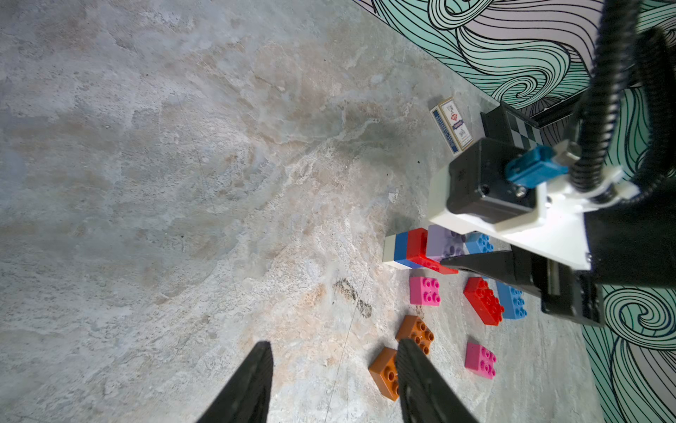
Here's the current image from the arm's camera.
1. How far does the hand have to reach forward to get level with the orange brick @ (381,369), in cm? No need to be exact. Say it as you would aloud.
nine centimetres
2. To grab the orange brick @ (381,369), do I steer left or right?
right
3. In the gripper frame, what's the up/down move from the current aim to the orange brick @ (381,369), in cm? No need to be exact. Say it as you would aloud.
down fifteen centimetres
